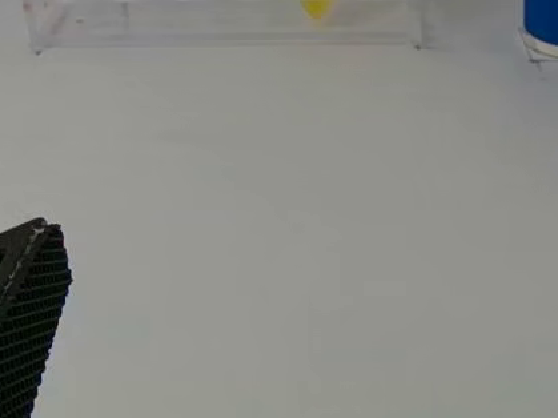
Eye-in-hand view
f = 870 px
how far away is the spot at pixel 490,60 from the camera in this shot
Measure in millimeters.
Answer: Somewhere near 505 millimeters.
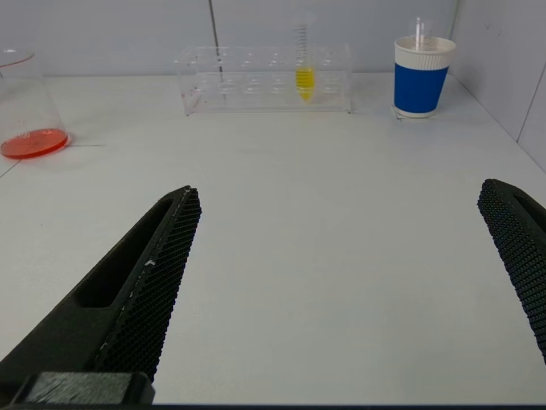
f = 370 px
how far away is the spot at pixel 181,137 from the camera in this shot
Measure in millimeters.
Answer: Somewhere near 482 millimeters.
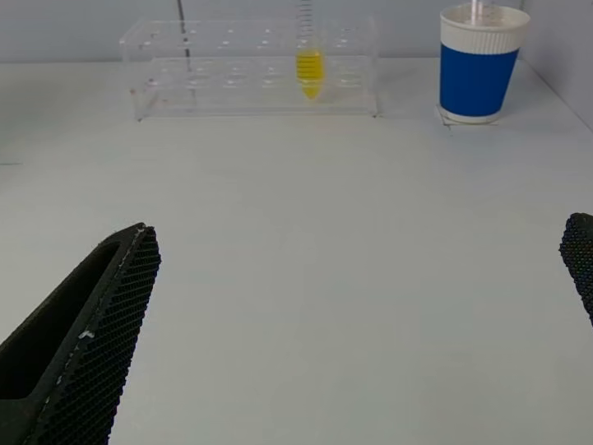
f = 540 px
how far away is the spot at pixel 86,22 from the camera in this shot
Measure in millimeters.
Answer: Somewhere near 665 millimeters.
